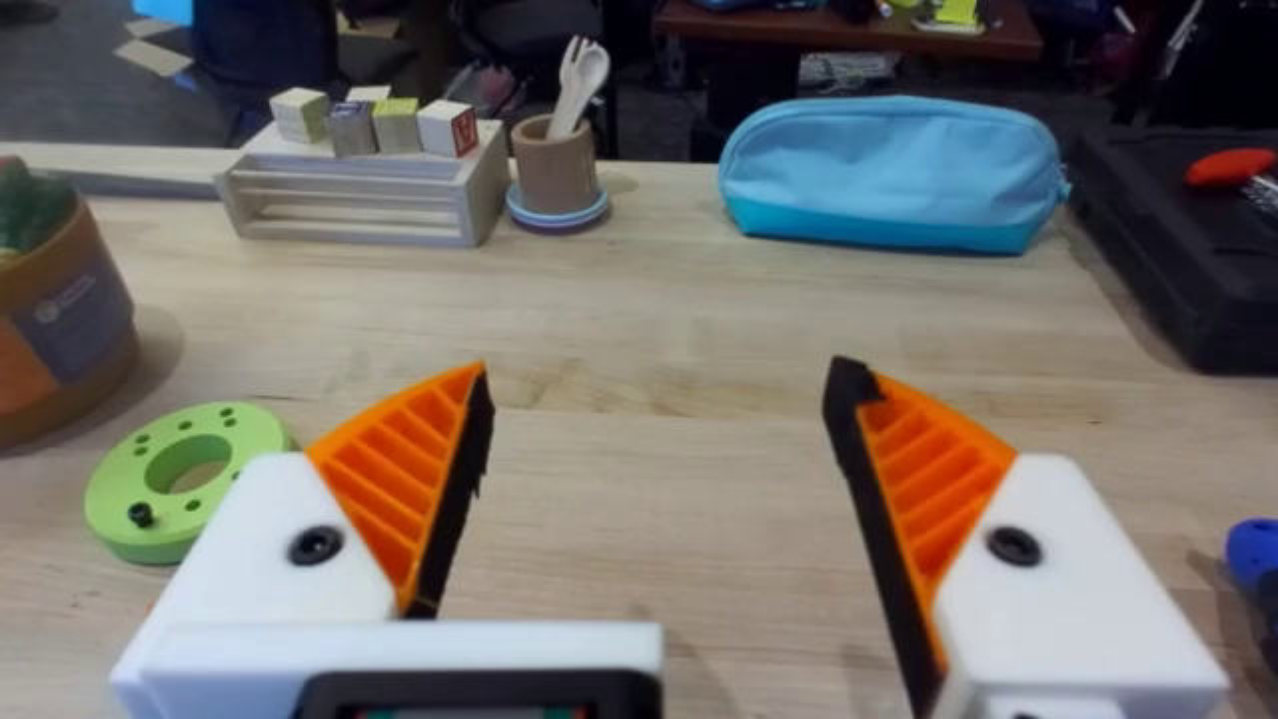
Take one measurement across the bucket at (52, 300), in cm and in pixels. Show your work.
Physical size ≈ 12.2 cm
Edge pixels: (69, 194), (69, 422)
Size in pixels = 422 − 194 = 228 px
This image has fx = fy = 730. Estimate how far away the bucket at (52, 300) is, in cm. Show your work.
Depth = focal length × physical size / size in pixels = 730 × 12.2 / 228 = 39.1 cm
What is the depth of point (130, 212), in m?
0.58
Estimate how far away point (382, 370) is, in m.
0.43
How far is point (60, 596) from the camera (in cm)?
31.5
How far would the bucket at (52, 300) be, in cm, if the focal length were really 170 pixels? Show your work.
Depth = focal length × physical size / size in pixels = 170 × 12.2 / 228 = 9.1 cm
